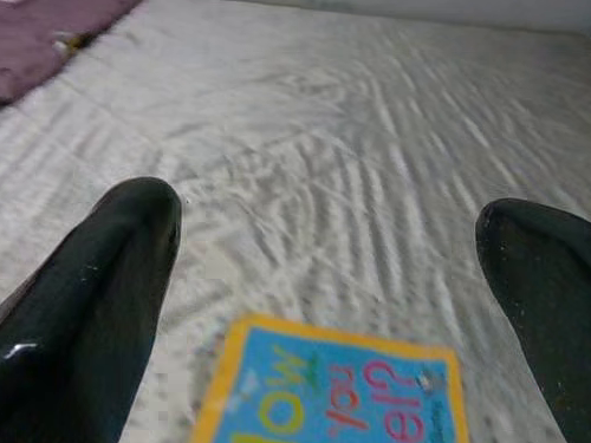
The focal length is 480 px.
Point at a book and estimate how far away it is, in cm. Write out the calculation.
Position in the image: (335, 416)
Edges: (207, 391), (461, 391)
Apparent size = 461 − 207 = 254 px
True size ≈ 18.8 cm
Distance from the camera = focal length × true size / apparent size = 480 × 18.8 / 254 = 35.5 cm
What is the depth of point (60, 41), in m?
0.838
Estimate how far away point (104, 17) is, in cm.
98.8
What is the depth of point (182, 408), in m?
0.340
